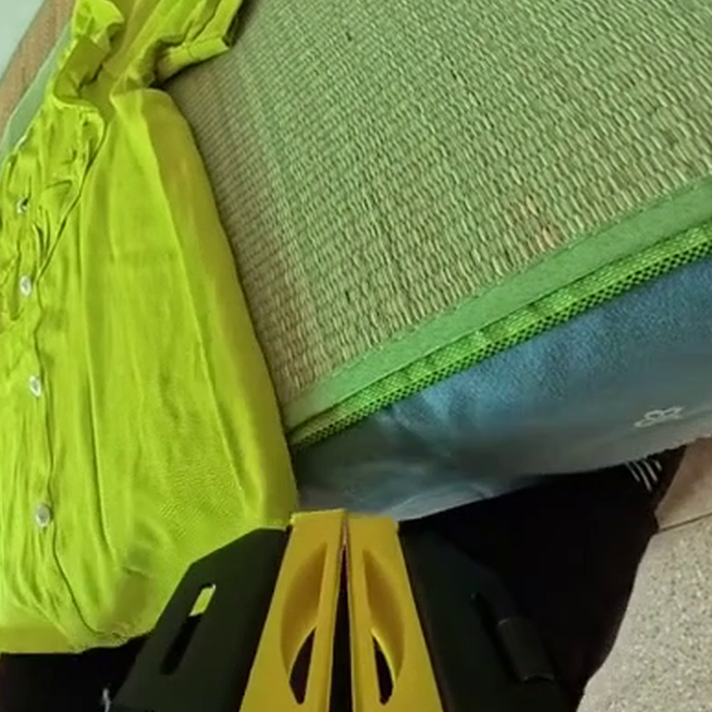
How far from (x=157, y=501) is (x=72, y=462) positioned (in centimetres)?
12.8

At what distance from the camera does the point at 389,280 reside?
203mm

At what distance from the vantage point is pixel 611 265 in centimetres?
15.1

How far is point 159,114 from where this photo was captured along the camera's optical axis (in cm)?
32.3

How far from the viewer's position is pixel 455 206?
0.625 feet

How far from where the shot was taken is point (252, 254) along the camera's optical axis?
0.856 feet

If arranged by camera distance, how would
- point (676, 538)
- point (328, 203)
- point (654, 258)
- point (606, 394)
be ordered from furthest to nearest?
point (676, 538), point (328, 203), point (606, 394), point (654, 258)

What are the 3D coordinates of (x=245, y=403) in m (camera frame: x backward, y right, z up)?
(-0.220, -0.047, -0.019)

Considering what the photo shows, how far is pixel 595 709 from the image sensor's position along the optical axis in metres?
0.538

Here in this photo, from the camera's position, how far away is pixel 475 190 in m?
0.187

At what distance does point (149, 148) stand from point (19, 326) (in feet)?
0.967

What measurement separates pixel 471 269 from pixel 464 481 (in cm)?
11.7

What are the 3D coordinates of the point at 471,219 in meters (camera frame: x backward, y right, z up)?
(-0.185, 0.040, 0.050)

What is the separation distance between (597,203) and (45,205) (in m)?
0.502

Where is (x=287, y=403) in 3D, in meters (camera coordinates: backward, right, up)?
(-0.224, -0.030, -0.020)

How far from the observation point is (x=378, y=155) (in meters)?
0.221

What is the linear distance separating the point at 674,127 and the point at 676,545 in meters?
0.566

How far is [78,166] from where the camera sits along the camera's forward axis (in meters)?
0.435

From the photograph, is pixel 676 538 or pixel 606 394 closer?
pixel 606 394

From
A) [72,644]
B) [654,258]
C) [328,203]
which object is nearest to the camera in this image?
[654,258]

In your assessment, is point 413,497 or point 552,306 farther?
point 413,497

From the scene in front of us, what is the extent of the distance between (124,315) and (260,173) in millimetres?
131

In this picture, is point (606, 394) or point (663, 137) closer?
point (663, 137)
